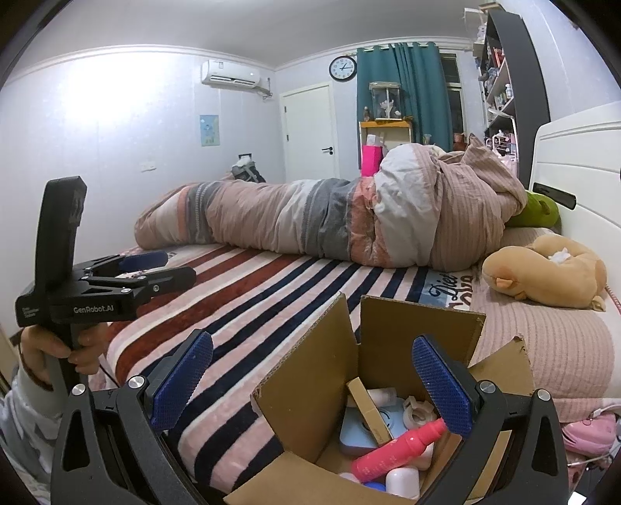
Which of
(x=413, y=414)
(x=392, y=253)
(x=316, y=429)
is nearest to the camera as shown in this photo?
(x=316, y=429)

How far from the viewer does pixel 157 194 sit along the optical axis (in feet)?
6.636

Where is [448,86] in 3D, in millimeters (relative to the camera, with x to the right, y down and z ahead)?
(1663, -2158, 1915)

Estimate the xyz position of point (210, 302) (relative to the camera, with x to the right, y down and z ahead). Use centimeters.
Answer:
(-25.4, 9.4, 56.1)

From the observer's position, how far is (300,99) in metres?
2.956

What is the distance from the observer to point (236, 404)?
0.966ft

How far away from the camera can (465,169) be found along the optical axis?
0.511 metres

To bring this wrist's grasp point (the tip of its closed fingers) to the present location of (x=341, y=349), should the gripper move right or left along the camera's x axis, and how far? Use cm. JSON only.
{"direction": "right", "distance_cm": 3.1}

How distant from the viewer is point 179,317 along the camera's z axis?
0.497m

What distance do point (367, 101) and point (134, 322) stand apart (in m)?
3.139

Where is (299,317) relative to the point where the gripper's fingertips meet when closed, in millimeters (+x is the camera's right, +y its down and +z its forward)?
(-24, 76, 369)

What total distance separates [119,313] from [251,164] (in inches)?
110.67

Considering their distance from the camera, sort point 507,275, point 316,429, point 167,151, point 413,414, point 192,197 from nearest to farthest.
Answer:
point 316,429
point 413,414
point 507,275
point 192,197
point 167,151

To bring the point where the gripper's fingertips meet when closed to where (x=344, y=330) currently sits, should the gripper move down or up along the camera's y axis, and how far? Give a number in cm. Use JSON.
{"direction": "down", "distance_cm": 3.2}

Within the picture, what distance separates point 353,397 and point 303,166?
359.4cm

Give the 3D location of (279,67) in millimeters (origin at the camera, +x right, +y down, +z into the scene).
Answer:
(-499, -3136, 2810)

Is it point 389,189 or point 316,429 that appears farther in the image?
point 389,189

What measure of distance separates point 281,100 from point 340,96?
3.353 ft

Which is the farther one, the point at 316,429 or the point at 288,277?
the point at 288,277

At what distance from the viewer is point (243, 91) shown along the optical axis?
2570 mm

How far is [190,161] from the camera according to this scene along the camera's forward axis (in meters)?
2.260

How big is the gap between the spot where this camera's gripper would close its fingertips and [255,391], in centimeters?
6.2

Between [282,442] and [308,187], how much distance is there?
731 mm

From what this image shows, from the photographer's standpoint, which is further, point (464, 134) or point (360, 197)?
point (464, 134)

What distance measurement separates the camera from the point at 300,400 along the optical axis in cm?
17.8

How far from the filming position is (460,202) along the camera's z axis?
1.603 feet

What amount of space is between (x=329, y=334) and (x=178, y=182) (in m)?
2.644
